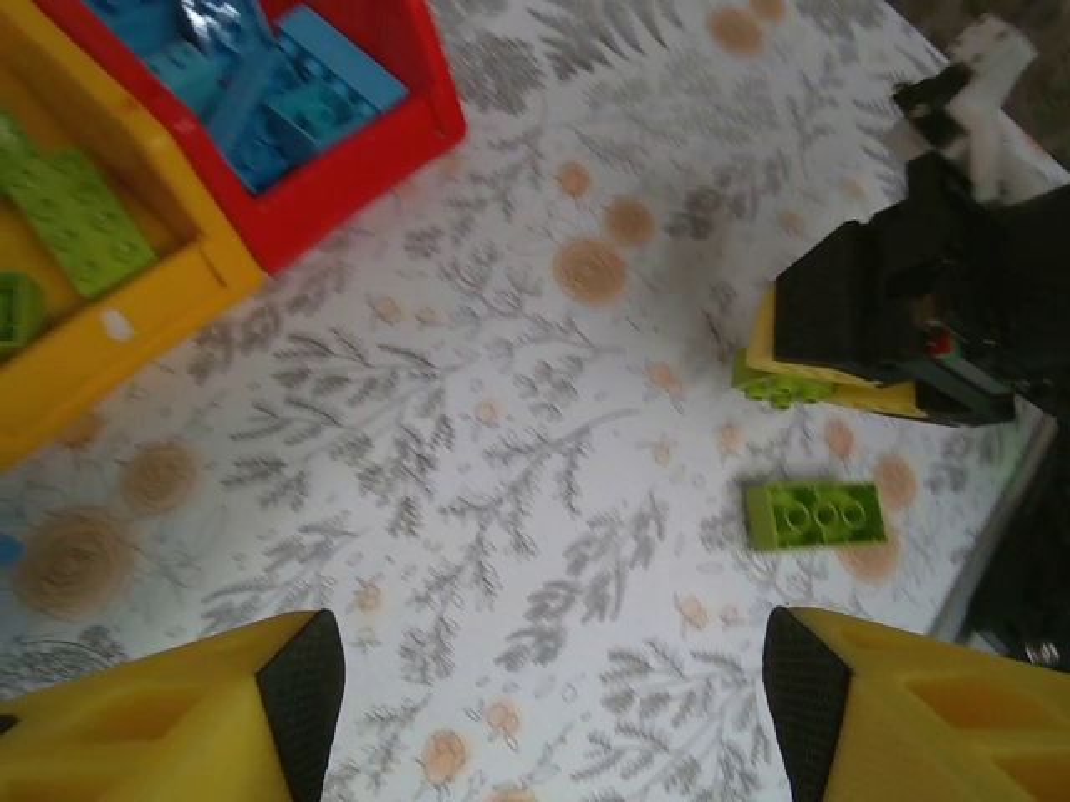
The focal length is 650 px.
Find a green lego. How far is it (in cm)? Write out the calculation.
Location: (789, 513)
Edge pixels: (814, 484), (818, 546)
Size in the image = sqrt((818 - 814)^2 + (546 - 484)^2) = 62 px
True size ≈ 3.0 cm
Depth = focal length * true size / size in the image = 650 * 3.0 / 62 = 31.5 cm
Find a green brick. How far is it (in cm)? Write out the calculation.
Location: (61, 192)
Edge pixels: (43, 242), (111, 194)
Size in the image = sqrt((111 - 43)^2 + (242 - 194)^2) = 83 px
True size ≈ 3.2 cm
Depth = focal length * true size / size in the image = 650 * 3.2 / 83 = 25.1 cm
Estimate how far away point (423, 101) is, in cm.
29.3
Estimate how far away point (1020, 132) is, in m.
0.46
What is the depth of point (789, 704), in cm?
8.5
